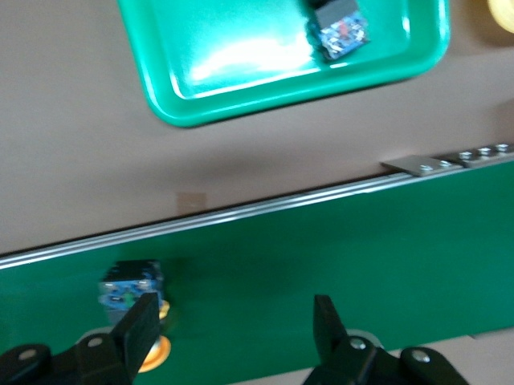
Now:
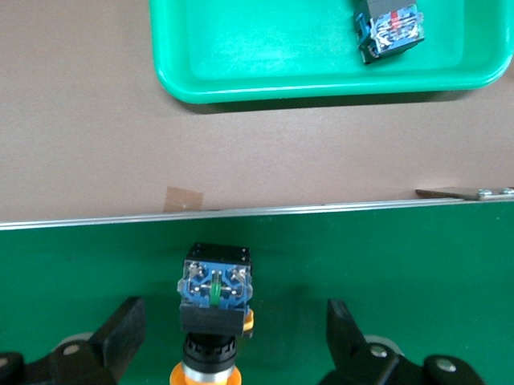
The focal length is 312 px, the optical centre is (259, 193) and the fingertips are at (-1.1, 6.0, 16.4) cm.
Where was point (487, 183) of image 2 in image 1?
[442, 146]
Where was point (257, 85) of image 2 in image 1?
[235, 101]
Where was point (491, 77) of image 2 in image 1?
[431, 63]
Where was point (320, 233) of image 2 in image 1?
[299, 222]
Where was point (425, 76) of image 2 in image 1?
[376, 70]
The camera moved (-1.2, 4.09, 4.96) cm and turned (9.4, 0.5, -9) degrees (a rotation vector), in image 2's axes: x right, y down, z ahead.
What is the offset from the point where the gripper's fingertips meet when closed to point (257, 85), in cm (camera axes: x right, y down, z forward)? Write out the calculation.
Same point in image 1: (235, 101)
Lens distortion: small
Without the rotation = (235, 101) rotated by (-9.4, -0.5, 9) degrees = (243, 152)
Disparity in y = 152 − 85 = 67 px
Pixels from centre = 152 − 193 = -41 px
Depth = (focal length × move down − pixels from centre × move ahead) / disparity = (312 × 4.09 − (-41) × 4.96) / 67 = (1276.08 − (-203.36)) / 67 = 1479.44 / 67 = 22.1 cm
Right of the camera = (x − centre x) × depth / focal length = (257 − 259) × 22.1 / 312 = -0.1 cm
Down from the camera = (y − centre y) × depth / focal length = (85 − 193) × 22.1 / 312 = -7.7 cm
Offset = (right, down, depth) − fingertips = (-0.1, -7.7, 22.1) − (-1.1, 6.0, 16.4) = (1.0, -13.7, 5.7) cm
Would closing now pinch that exact spot? no
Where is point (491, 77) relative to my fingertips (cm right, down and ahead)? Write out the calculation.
Same point in image 1: (431, 63)
Lens distortion: small
Without the rotation = (431, 63) rotated by (-9.4, -0.5, 9) degrees = (433, 146)
Disparity in y = 146 − 77 = 69 px
Pixels from centre = 146 − 193 = -47 px
Depth = (focal length × move down − pixels from centre × move ahead) / disparity = (312 × 4.09 − (-47) × 4.96) / 69 = (1276.08 − (-233.12)) / 69 = 1509.2 / 69 = 21.9 cm
Right of the camera ≈ 16.6 cm
Down from the camera ≈ -8.3 cm
Offset = (right, down, depth) − fingertips = (16.6, -8.3, 21.9) − (-1.1, 6.0, 16.4) = (17.7, -14.3, 5.5) cm
Would closing now pinch that exact spot? no
